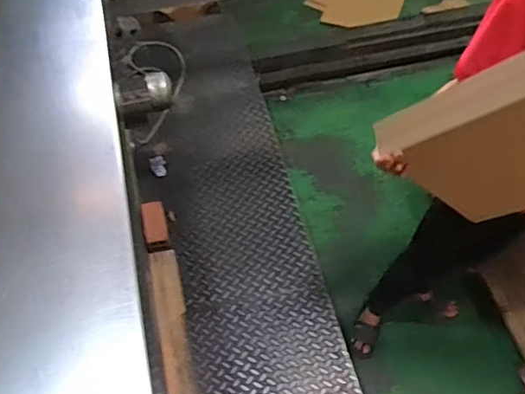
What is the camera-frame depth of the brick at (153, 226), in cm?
174.7
